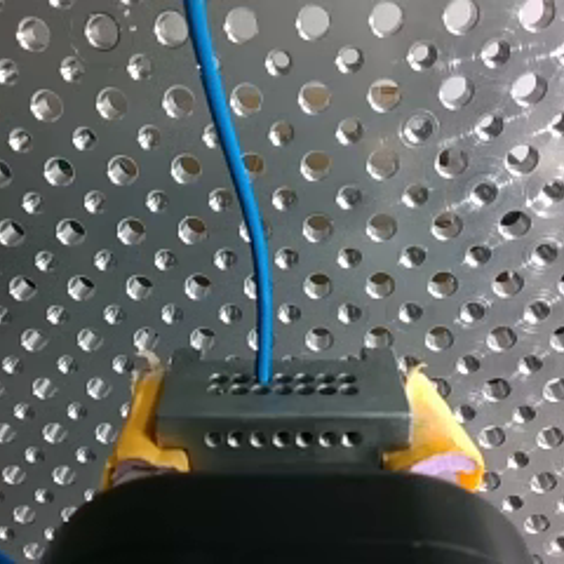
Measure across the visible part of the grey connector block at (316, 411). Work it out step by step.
Physical size ≈ 4.3 cm
Edge pixels: (158, 411), (407, 411)
Apparent size = 407 - 158 = 249 px
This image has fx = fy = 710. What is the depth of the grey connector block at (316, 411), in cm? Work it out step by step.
Depth = focal length × physical size / apparent size = 710 × 4.3 / 249 = 12.3 cm
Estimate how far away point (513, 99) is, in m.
0.20
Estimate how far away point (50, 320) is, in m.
0.25
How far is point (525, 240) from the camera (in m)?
0.22
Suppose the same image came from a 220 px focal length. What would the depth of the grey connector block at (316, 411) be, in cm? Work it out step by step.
Depth = focal length × physical size / apparent size = 220 × 4.3 / 249 = 3.8 cm
